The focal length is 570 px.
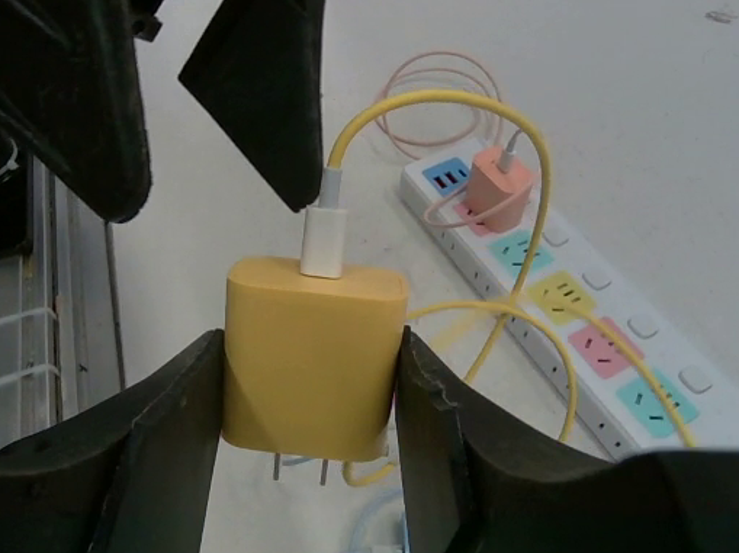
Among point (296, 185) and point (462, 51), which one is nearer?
point (296, 185)

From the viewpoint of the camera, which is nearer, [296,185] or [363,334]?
[363,334]

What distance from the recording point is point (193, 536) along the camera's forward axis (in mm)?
110

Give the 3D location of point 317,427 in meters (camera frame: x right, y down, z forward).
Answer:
(-0.012, 0.035, 0.132)

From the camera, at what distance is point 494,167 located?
0.39 meters

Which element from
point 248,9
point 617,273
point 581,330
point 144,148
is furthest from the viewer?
point 617,273

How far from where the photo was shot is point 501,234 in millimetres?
409

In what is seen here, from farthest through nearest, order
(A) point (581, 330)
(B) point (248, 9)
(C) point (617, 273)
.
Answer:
1. (C) point (617, 273)
2. (A) point (581, 330)
3. (B) point (248, 9)

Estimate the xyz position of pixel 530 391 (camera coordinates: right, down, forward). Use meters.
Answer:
(0.103, 0.074, 0.370)

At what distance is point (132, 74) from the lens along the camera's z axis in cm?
11.8

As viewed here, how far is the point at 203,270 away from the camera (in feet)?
1.40

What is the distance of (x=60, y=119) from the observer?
0.12 m

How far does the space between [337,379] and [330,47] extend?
54.2 centimetres

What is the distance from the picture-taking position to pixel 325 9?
64.4cm

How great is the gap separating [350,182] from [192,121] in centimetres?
17.2

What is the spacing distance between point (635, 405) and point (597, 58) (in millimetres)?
396

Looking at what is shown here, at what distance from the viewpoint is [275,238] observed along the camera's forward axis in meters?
0.45

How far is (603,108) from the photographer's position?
54.0cm

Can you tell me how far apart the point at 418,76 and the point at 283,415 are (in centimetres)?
50.0

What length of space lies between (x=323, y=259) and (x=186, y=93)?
490 mm

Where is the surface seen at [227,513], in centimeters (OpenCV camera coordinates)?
(-8.3, 13.7, 32.2)

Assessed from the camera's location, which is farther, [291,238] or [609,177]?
[609,177]

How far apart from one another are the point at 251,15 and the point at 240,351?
13.2 centimetres
